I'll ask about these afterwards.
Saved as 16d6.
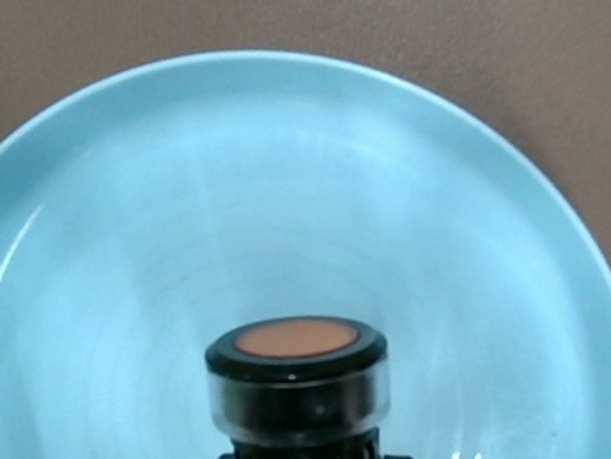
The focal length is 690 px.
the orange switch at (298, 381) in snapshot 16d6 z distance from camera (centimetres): 12.1
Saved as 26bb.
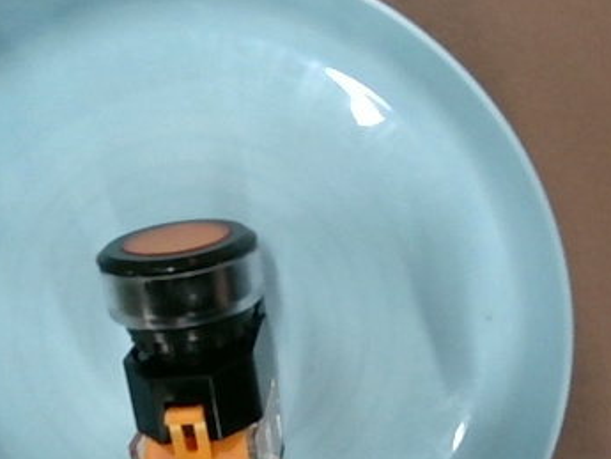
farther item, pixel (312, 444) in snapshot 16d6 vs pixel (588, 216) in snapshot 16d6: pixel (588, 216) in snapshot 16d6
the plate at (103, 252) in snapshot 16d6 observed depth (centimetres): 18.0
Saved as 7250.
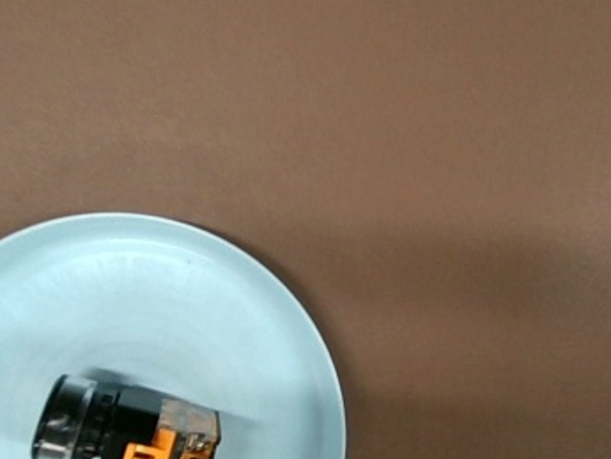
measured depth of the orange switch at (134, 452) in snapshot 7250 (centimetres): 26.0
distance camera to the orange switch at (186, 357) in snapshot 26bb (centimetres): 14.9
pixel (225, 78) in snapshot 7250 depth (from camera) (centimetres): 29.7
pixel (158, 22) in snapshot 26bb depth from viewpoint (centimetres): 17.0
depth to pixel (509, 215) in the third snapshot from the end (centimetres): 16.4
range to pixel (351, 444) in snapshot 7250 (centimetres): 30.0
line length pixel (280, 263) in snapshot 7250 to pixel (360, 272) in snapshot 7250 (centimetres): 3.5
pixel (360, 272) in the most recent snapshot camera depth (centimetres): 29.8
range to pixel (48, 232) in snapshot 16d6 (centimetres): 17.9
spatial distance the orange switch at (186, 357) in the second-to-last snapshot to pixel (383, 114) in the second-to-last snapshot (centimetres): 7.4
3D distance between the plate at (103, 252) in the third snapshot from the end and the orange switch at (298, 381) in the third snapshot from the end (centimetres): 8.1
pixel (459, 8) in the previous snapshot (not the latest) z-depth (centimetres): 17.1
